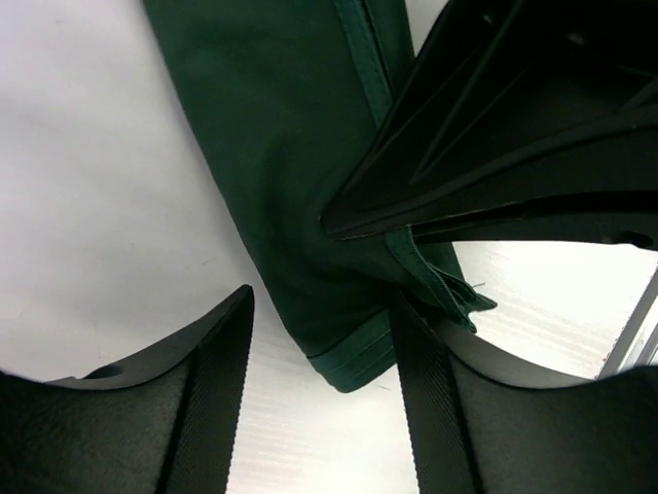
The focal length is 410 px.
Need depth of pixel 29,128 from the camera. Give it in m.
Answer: ~0.142 m
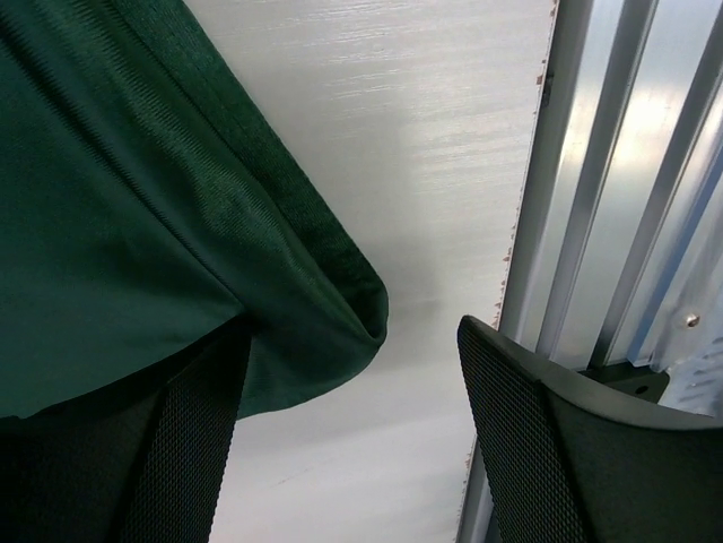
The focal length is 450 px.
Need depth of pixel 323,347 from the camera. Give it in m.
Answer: ~0.148 m
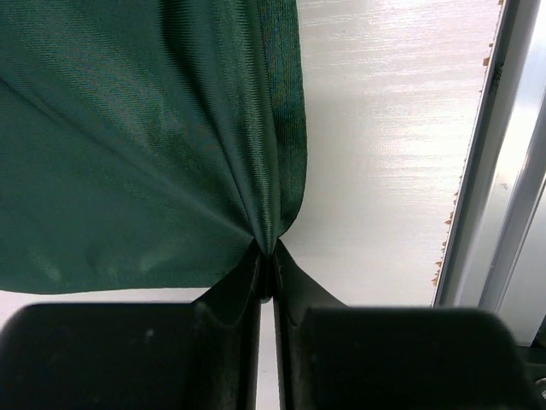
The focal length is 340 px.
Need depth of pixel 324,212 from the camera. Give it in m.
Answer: ~0.139 m
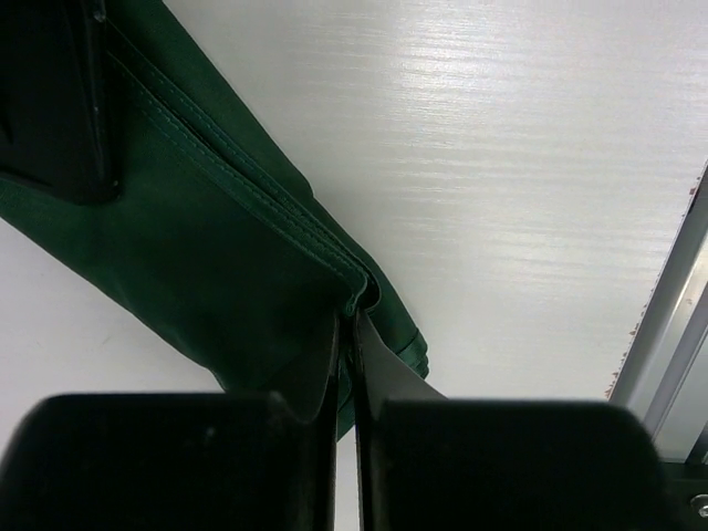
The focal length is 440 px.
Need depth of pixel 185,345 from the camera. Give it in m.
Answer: ~0.171 m
